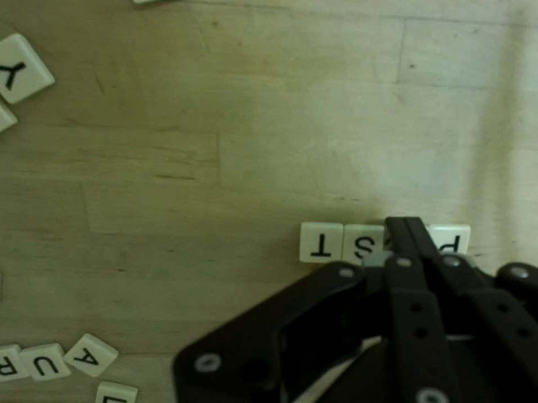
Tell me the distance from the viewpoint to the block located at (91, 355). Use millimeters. Roughly 199 millimeters.
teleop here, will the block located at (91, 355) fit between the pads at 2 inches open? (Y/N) Y.
